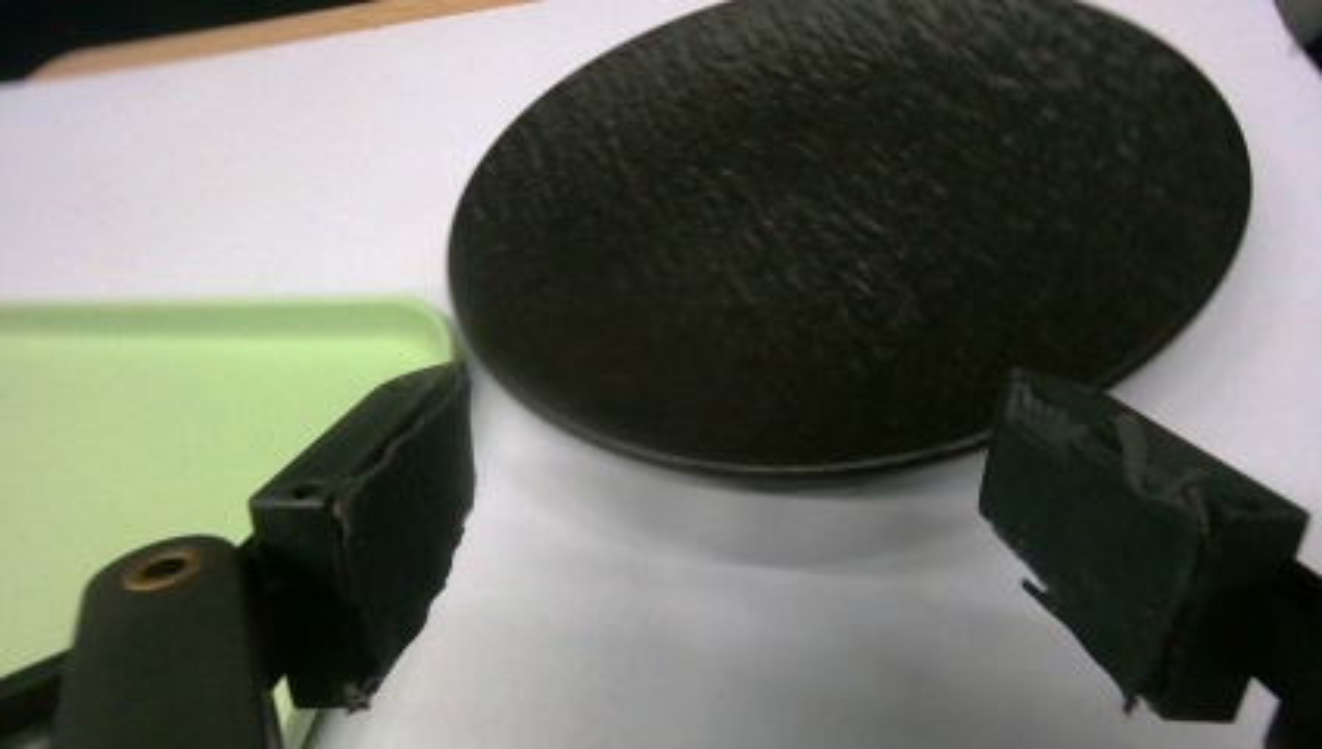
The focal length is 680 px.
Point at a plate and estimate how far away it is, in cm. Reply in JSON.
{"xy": [849, 226], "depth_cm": 19.1}
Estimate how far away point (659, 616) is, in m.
0.144
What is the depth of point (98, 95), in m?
0.444
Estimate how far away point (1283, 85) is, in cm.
19.7
